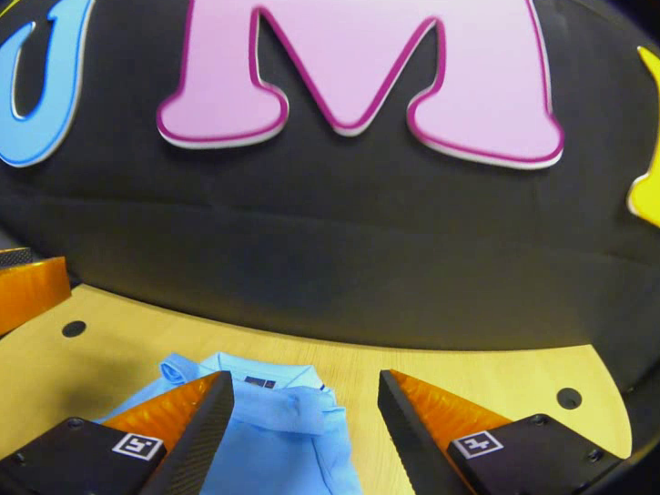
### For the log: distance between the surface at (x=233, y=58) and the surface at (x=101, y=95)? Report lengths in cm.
approximately 15.3 cm

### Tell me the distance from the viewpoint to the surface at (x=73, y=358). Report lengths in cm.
approximately 28.7 cm

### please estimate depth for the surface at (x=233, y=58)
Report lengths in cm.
approximately 17.8 cm

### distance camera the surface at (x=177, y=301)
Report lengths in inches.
approximately 16.1 in

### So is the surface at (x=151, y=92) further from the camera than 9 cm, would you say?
yes

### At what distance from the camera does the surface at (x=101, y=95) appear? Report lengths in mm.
approximately 187 mm

